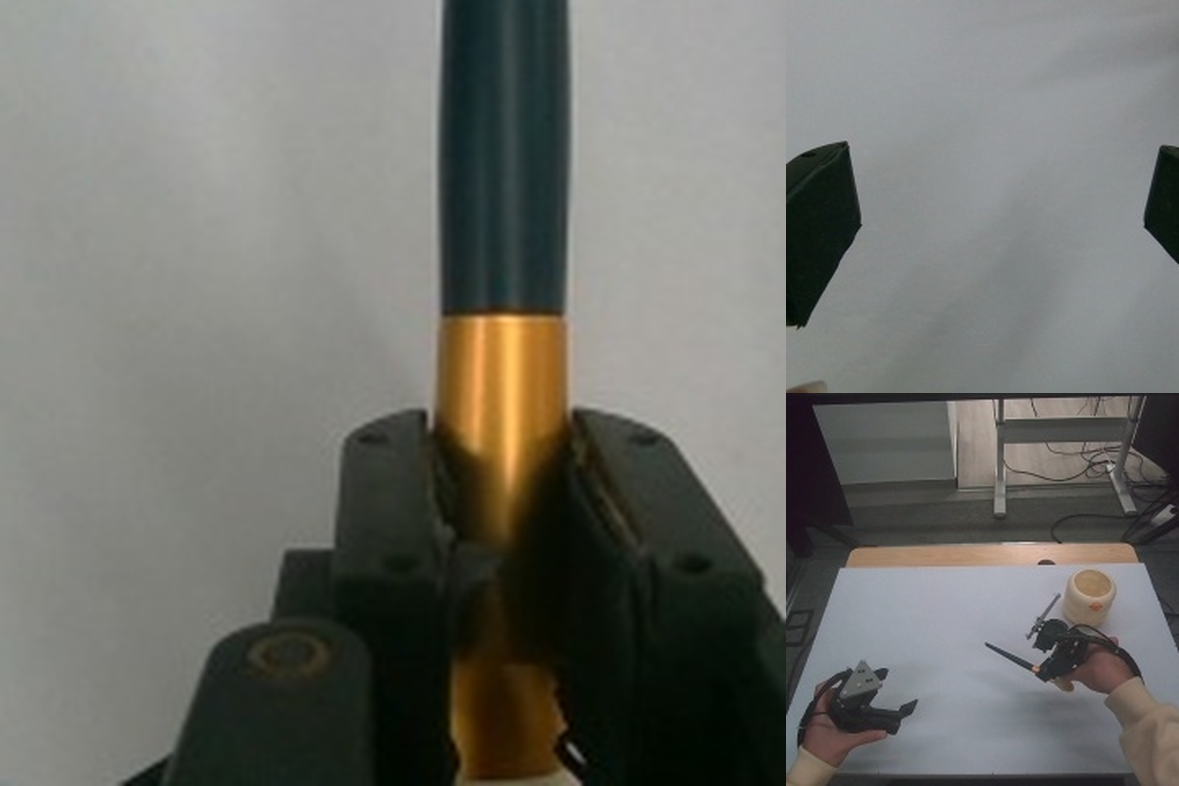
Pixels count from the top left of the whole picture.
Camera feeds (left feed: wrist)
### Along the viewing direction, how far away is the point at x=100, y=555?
around 180 mm

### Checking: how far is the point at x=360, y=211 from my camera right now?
around 176 mm

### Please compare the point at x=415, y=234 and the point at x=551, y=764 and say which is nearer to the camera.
the point at x=551, y=764

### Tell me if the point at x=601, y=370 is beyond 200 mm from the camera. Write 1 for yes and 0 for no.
0

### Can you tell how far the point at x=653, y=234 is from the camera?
around 169 mm

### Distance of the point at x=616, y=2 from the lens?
around 171 mm

